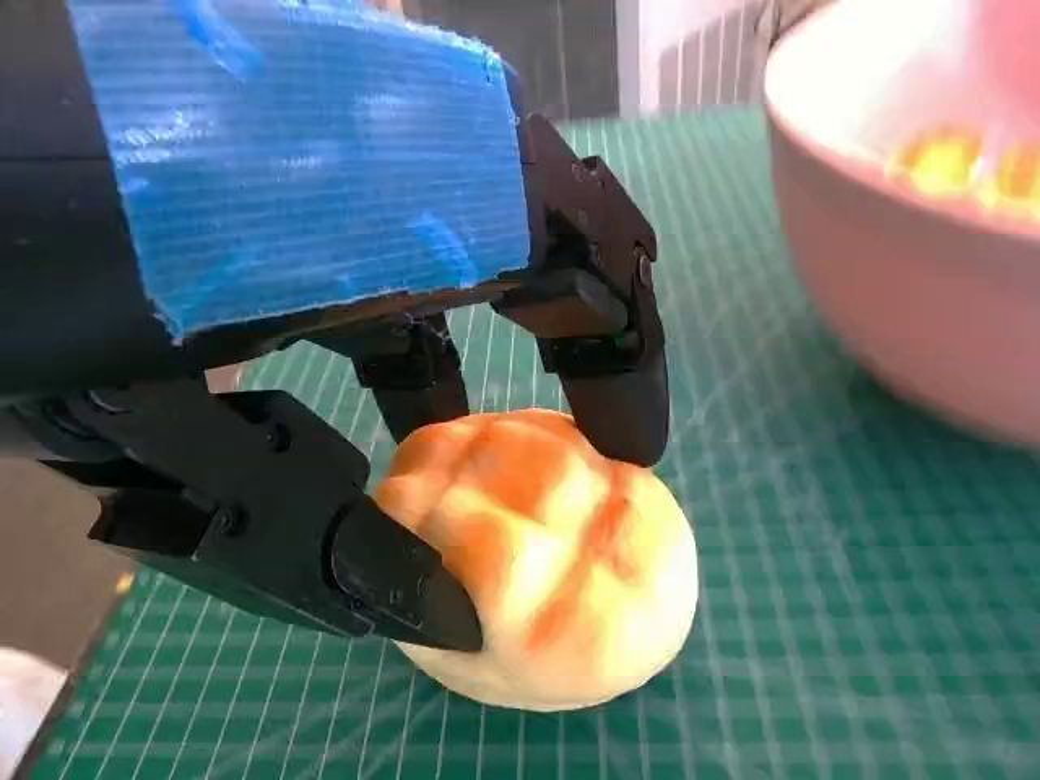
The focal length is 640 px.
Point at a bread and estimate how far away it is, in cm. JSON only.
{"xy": [564, 540], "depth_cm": 11.8}
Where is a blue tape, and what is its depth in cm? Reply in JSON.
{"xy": [304, 109], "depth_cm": 5.9}
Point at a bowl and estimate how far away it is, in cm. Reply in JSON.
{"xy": [922, 277], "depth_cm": 14.3}
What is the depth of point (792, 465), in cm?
19.8
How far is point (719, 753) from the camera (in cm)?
14.2
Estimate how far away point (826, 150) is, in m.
0.15
